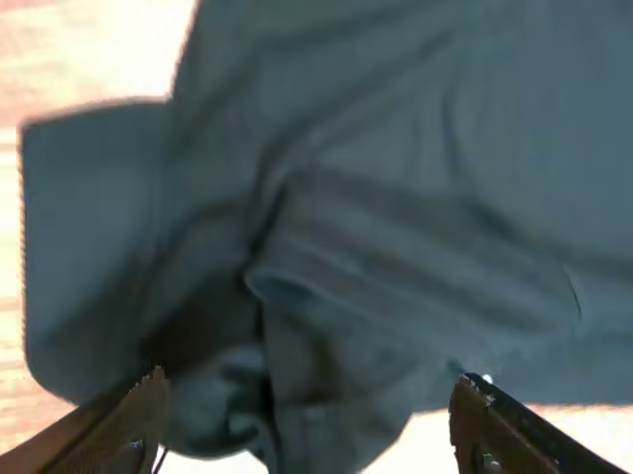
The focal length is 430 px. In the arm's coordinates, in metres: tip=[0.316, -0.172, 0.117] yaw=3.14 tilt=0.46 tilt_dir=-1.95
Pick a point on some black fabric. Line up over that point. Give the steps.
Black fabric: at (412, 202)
Where the gripper would land: (266, 298)
Gap right in the picture ≈ 0.077 m
Gap up in the picture ≈ 0.049 m
Picture right, in the arm's axes = (cos(yaw), sin(yaw)) = (cos(3.14), sin(3.14)) = (-1.000, 0.002)
Picture up, in the arm's axes = (-sin(yaw), cos(yaw)) = (-0.002, -1.000)
Move = gap right × picture right + gap up × picture up = 0.077 × (-1.000, 0.002) + 0.049 × (-0.002, -1.000) = (-0.077, -0.049) m
Target = tip + move = (0.316, -0.172) + (-0.077, -0.049) = (0.239, -0.221) m
Length of the move = √((-0.077)² + (-0.049)²) = 0.091 m
Lined up before moving (within 0.02 m)? 0.091 ≥ 0.02, so no
